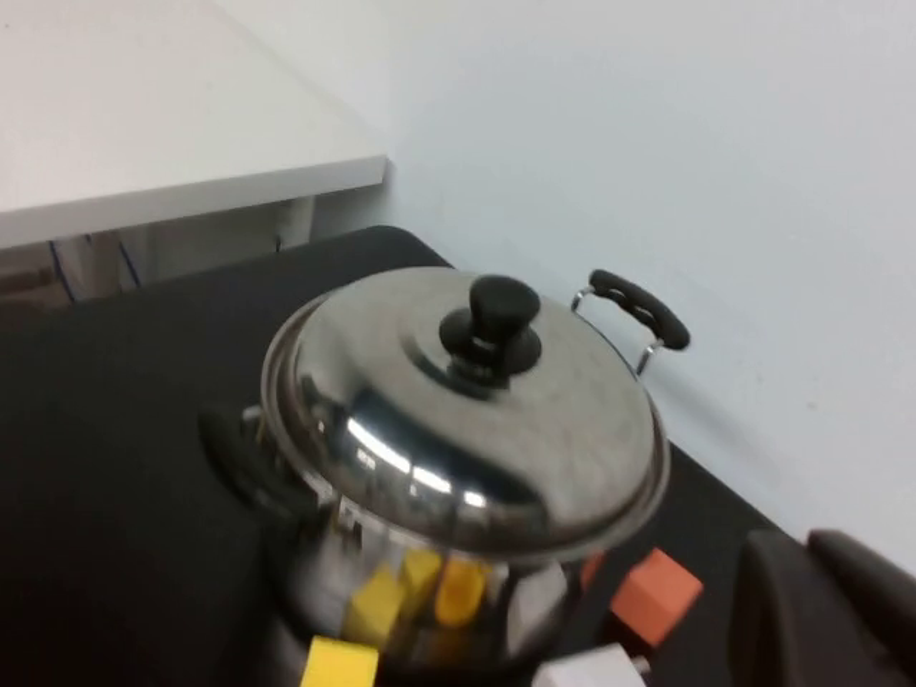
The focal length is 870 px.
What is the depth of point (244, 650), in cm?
46.9
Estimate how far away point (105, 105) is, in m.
0.85
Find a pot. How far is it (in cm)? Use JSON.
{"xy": [450, 440], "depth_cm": 40.9}
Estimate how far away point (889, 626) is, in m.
0.09
